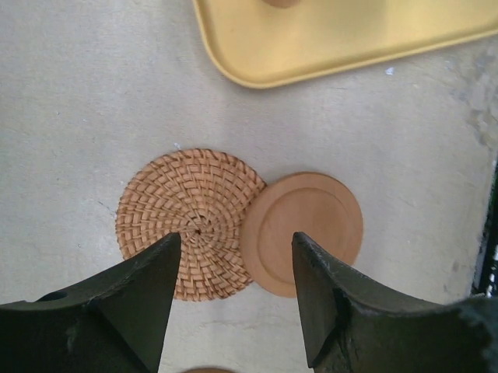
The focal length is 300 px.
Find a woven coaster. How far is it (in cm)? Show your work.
Pixel: (196, 193)
Opposite edges: (177, 298), (198, 149)
Size in the image = √((198 - 177)² + (298 - 149)²) = 150 px
Actual size ≈ 10.4 cm
Depth = focal length × actual size / size in the image = 300 × 10.4 / 150 = 20.8 cm
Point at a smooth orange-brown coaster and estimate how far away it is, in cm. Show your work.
Pixel: (308, 202)
Opposite edges: (244, 262), (356, 199)
Size in the image = √((356 - 244)² + (262 - 199)²) = 129 px
Actual size ≈ 9.1 cm
Depth = focal length × actual size / size in the image = 300 × 9.1 / 129 = 21.2 cm
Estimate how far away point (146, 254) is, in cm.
11.2
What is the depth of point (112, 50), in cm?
18.3
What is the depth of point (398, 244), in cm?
23.1
